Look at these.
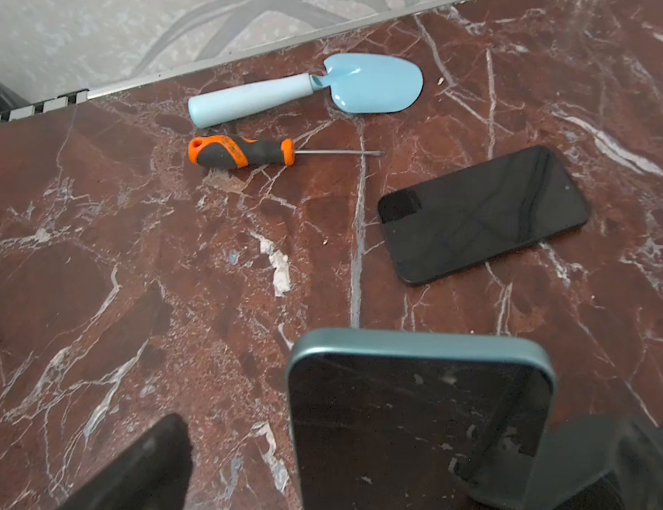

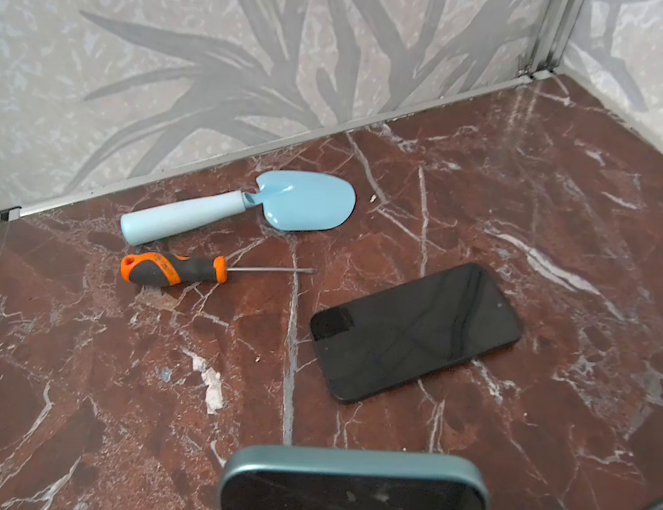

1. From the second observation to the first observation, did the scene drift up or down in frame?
Up.
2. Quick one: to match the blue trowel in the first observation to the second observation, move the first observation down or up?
Down.
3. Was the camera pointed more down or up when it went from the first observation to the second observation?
Up.
